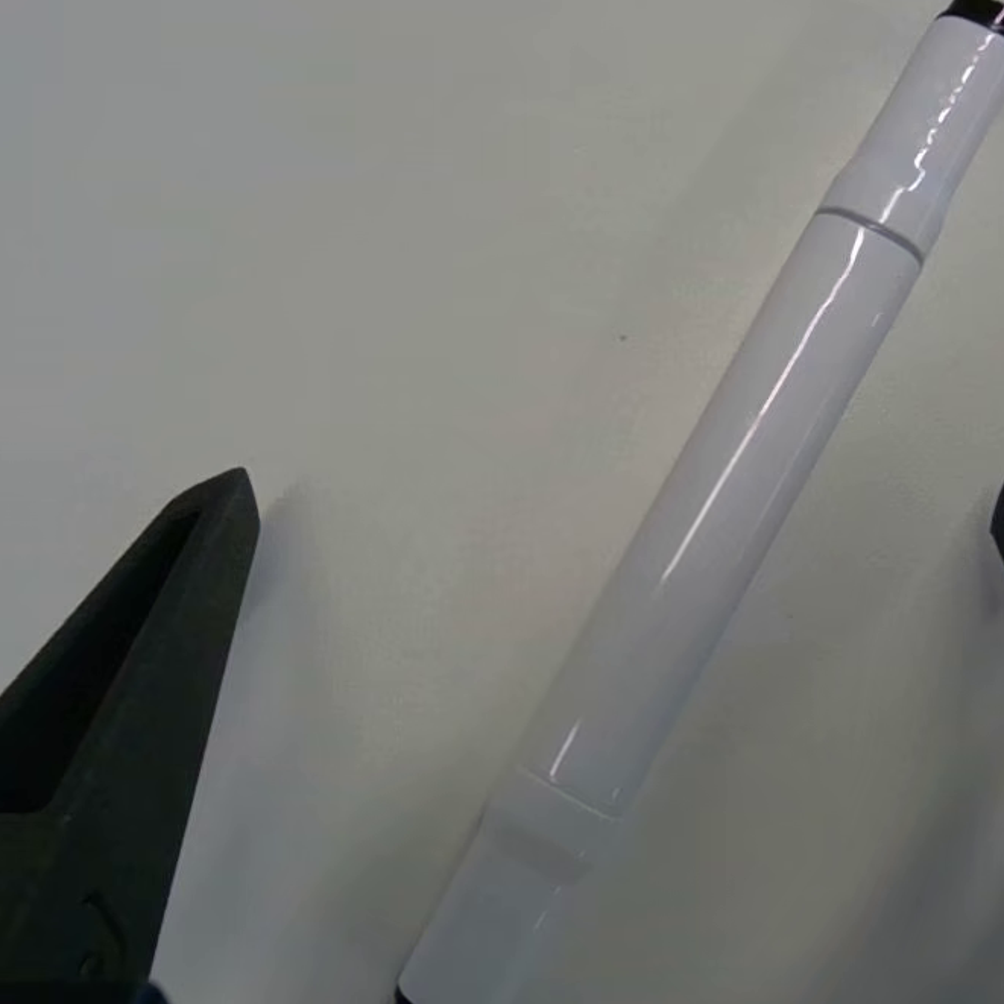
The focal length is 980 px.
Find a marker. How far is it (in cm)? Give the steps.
Pixel: (694, 553)
Edge pixels: (657, 499), (762, 556)
Apparent size = √((762 − 657)² + (556 − 499)²) = 119 px
Real size ≈ 1.7 cm
Distance = focal length × real size ÷ apparent size = 980 × 1.7 ÷ 119 = 14.0 cm
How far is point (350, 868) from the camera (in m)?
0.135
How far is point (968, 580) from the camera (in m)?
0.135
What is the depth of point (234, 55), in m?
0.150
